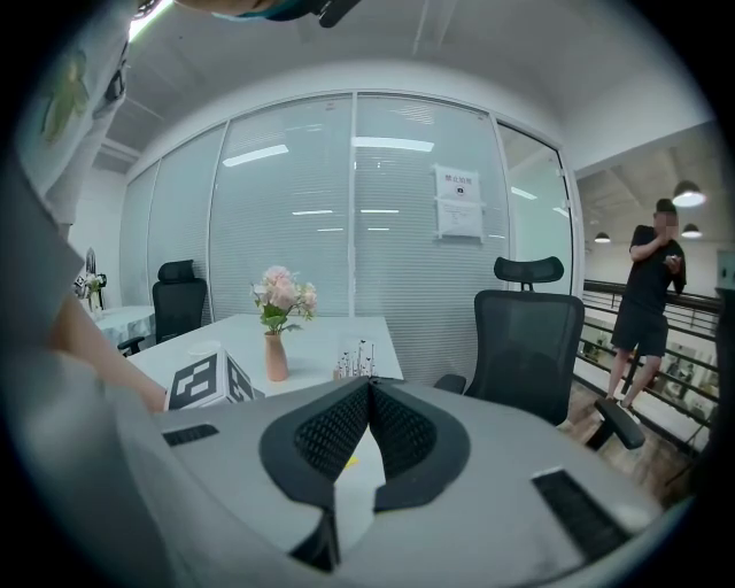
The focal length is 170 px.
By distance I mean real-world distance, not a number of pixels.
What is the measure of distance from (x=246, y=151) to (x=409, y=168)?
48.05 inches

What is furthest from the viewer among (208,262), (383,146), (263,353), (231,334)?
(208,262)

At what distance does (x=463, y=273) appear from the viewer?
105.0 cm

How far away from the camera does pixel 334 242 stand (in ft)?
3.358

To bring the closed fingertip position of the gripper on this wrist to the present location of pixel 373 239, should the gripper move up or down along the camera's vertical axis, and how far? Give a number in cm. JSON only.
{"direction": "up", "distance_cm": 36.7}

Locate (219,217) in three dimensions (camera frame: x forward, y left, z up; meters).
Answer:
(1.004, 1.095, 0.548)

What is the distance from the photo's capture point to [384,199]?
0.991 m

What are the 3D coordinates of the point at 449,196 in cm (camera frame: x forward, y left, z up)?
(97.5, -53.2, 60.8)

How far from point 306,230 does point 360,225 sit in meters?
0.338

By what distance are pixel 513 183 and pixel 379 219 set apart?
1131 millimetres

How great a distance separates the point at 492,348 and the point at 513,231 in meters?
0.917

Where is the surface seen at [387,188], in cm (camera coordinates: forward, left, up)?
(98.2, -12.8, 63.6)

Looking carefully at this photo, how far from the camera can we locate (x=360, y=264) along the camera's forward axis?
1.043 metres

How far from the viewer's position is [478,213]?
0.984m

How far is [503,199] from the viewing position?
0.969m

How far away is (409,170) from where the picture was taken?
0.963 m

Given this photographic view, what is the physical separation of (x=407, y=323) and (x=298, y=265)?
78.4cm

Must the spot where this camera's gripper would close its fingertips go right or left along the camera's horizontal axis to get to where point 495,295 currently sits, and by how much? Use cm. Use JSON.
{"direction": "right", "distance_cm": 63.0}

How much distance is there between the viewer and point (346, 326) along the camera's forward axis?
87.9 centimetres

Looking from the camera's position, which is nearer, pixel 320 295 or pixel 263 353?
pixel 263 353

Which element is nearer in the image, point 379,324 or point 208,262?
point 379,324

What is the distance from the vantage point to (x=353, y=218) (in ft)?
3.291

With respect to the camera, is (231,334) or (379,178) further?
(379,178)

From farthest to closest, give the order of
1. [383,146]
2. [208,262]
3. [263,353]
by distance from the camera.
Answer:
[208,262]
[383,146]
[263,353]

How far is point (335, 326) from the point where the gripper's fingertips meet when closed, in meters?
0.801

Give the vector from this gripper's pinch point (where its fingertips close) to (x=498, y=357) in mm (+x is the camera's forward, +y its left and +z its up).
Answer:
(514, -581, -237)

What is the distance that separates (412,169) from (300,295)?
108.7 centimetres
